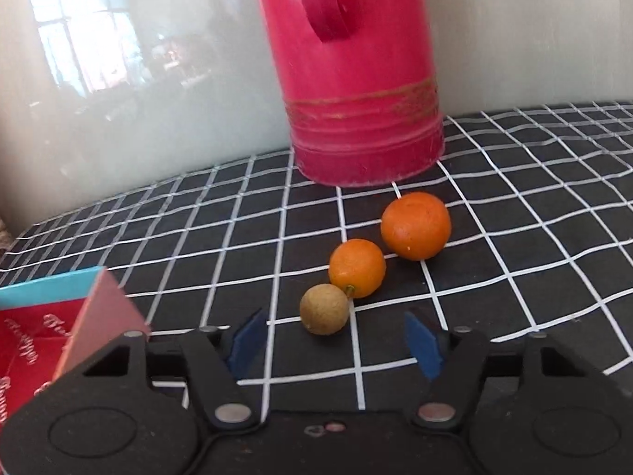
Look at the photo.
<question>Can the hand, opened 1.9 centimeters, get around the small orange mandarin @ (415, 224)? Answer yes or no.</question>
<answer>No</answer>
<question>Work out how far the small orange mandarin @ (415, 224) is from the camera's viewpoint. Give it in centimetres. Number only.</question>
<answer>18.6</answer>
